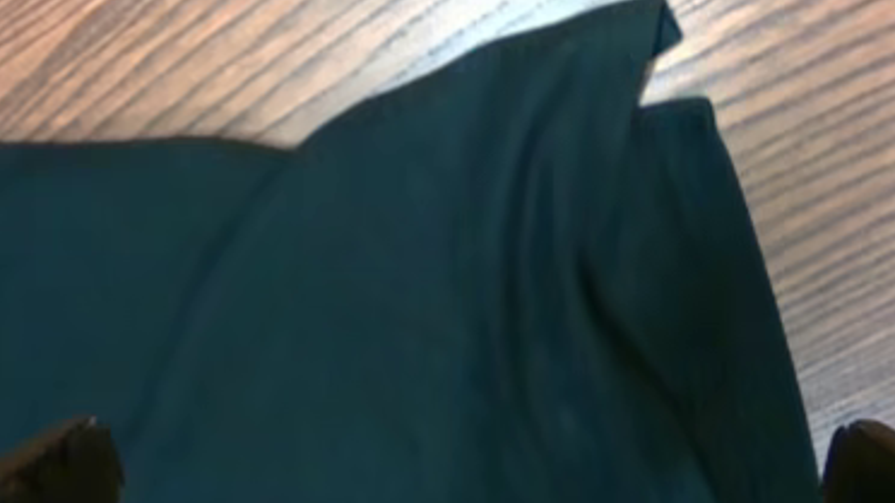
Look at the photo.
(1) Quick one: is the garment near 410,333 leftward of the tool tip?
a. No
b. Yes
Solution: b.
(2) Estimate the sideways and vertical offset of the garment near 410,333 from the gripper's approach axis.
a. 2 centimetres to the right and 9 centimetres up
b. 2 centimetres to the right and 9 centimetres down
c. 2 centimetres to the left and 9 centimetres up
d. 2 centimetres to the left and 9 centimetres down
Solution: d.
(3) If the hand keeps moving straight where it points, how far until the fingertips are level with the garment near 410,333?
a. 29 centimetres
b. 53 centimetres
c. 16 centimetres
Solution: c.
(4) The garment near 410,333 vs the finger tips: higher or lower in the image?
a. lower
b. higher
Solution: b.
